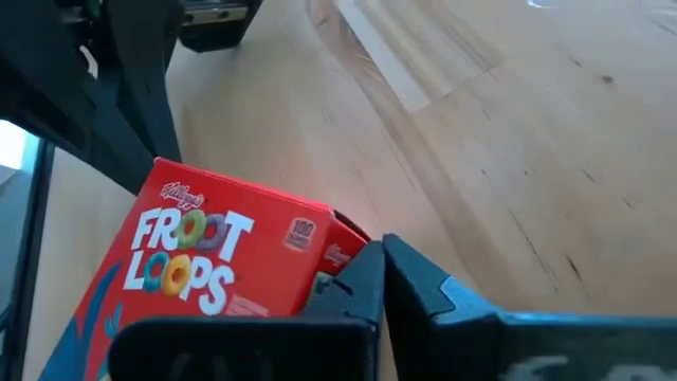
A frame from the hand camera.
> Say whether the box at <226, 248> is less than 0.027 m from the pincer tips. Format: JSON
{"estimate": false}
